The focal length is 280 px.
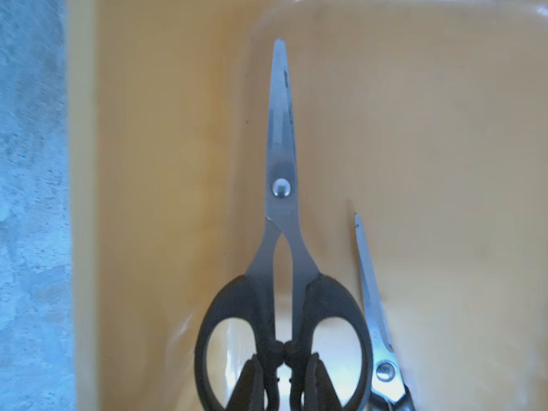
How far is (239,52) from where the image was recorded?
0.357 feet

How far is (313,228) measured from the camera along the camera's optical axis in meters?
0.114

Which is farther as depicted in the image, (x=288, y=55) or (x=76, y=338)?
(x=76, y=338)

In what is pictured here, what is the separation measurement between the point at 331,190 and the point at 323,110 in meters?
0.030

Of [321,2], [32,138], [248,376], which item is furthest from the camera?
[32,138]

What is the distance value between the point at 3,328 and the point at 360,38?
0.654ft

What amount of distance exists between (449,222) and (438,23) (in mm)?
70

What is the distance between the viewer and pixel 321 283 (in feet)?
0.303

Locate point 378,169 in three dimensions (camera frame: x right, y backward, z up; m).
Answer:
(0.042, -0.108, 0.013)

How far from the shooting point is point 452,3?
9.8 centimetres

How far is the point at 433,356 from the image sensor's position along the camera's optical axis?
0.112 metres

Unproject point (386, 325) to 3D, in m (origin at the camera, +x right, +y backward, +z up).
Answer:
(0.047, -0.111, -0.047)

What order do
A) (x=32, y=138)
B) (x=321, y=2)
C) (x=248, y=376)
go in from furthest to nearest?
(x=32, y=138) > (x=321, y=2) > (x=248, y=376)

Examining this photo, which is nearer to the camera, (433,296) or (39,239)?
(433,296)

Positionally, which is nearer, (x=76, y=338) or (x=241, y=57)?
(x=241, y=57)

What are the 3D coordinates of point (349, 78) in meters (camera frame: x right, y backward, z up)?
(0.029, -0.106, 0.046)

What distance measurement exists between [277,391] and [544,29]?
14.6 cm

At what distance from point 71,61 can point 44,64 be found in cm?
1.2

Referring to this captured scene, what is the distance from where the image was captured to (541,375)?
10.7 cm

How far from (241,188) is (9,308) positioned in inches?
4.83

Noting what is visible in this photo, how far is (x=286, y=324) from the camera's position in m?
0.113

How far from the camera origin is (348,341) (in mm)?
116

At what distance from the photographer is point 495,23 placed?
97 mm
